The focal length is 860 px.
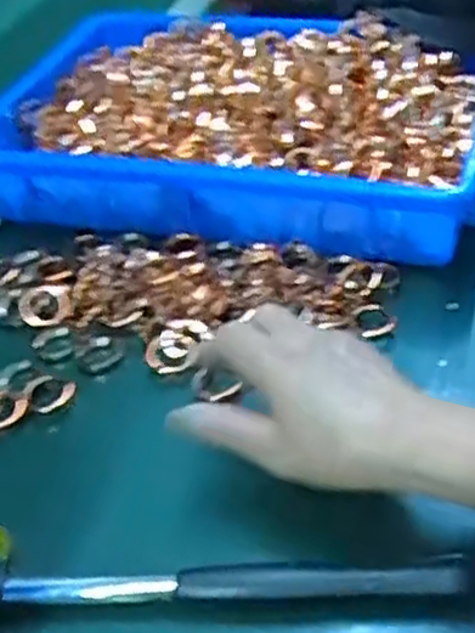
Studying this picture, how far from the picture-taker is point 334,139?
2.010 ft

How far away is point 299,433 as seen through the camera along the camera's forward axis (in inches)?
14.64

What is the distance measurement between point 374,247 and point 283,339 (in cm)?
18.0

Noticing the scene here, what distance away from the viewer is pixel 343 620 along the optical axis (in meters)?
0.368

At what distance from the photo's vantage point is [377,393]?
369 millimetres

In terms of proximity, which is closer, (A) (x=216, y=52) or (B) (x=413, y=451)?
(B) (x=413, y=451)

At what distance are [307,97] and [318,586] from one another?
0.373 m

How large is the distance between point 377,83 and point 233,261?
0.188m

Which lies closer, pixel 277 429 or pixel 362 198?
pixel 277 429

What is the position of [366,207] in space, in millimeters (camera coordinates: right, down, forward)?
(77, -65, 512)

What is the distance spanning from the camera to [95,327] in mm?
526

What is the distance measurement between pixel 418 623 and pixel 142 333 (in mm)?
239

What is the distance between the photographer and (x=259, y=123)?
0.621 meters

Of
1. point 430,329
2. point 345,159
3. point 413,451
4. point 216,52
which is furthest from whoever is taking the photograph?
point 216,52

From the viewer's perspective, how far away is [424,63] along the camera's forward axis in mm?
623

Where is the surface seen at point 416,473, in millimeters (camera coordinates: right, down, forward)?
(76, 66, 355)

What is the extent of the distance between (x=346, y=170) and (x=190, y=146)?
11.2cm

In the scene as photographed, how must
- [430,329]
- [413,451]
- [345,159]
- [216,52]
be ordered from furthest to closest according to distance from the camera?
1. [216,52]
2. [345,159]
3. [430,329]
4. [413,451]

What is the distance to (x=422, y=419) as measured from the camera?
363 millimetres

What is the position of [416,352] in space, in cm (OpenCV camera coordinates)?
(10.3, 2.1, 48.5)

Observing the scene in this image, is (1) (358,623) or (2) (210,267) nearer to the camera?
(1) (358,623)

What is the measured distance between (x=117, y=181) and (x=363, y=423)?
281mm

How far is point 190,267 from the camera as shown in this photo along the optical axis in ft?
1.824
